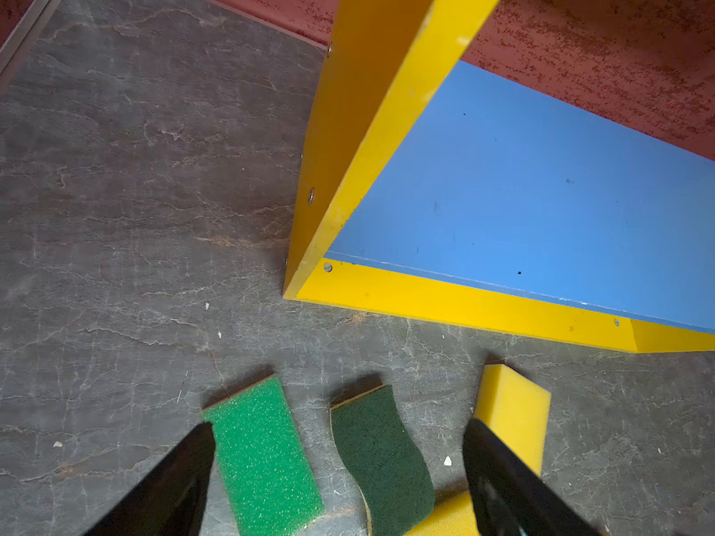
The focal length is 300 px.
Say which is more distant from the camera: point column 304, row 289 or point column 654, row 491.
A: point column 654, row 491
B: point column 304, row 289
A: point column 654, row 491
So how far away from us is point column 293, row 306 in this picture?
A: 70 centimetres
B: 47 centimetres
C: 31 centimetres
C: 31 centimetres
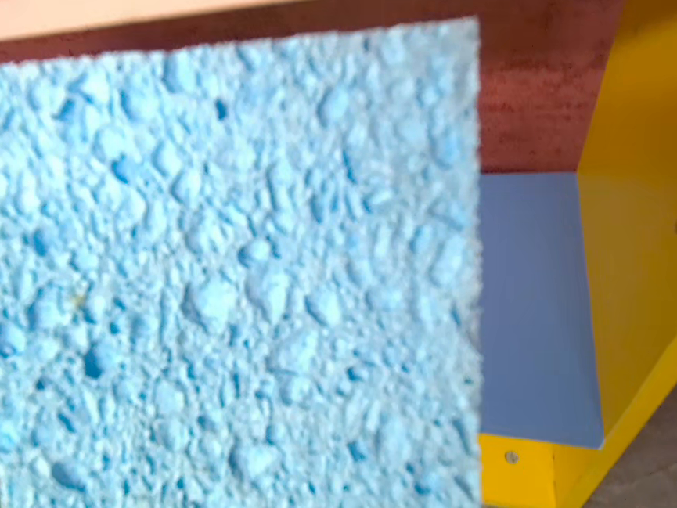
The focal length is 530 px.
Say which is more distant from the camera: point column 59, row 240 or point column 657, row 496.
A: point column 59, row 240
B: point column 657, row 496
B: point column 657, row 496
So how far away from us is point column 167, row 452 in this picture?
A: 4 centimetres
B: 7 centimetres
B: 7 centimetres
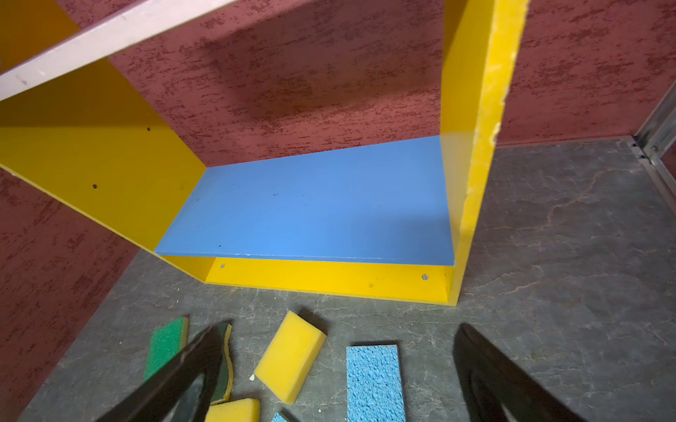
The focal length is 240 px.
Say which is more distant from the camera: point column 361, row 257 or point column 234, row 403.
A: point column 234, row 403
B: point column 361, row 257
A: point column 234, row 403
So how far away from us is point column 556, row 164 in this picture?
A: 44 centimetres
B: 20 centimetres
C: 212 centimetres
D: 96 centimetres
A: 44 centimetres
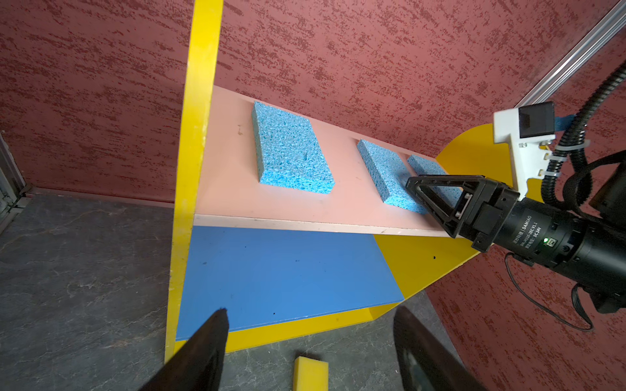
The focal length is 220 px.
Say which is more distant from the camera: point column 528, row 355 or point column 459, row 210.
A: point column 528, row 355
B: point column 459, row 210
A: point column 528, row 355
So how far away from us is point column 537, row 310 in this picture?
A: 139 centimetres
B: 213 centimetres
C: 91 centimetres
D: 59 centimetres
D: 59 centimetres
